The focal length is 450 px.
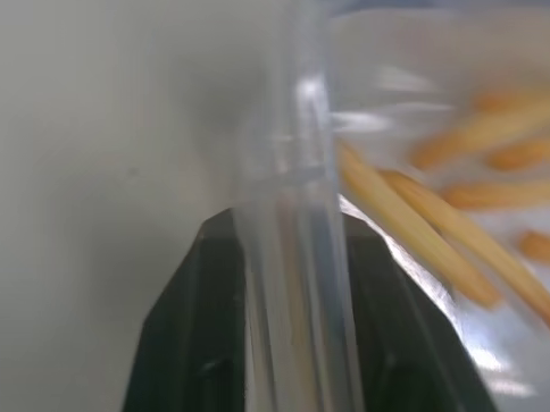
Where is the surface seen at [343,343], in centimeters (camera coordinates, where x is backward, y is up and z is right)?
(-7.4, -2.2, 1.1)

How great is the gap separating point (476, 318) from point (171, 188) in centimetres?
10.1

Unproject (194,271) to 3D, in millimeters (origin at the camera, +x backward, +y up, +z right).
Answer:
(-72, -10, -13)

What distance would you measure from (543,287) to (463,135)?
0.054 m

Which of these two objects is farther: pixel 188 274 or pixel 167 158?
pixel 167 158

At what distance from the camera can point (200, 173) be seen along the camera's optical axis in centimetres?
12.3

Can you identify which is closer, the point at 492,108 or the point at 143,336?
the point at 143,336

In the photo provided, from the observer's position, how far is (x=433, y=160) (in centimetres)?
14.3

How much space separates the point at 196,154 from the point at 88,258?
3.9cm

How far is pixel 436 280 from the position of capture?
0.138 meters

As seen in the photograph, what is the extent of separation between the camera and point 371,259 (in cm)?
7.4

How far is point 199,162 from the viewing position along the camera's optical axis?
0.124 metres

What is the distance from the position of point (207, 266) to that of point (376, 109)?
89mm

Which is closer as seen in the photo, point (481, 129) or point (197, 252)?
point (197, 252)

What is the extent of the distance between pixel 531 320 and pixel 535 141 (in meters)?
0.058

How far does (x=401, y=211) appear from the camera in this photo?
132 mm

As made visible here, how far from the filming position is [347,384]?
72 millimetres

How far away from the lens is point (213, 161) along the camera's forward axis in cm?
12.4

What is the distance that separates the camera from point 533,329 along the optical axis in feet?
0.487

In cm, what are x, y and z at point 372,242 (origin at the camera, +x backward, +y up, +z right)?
(-7.8, -0.6, 1.6)

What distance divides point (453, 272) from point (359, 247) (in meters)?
0.074
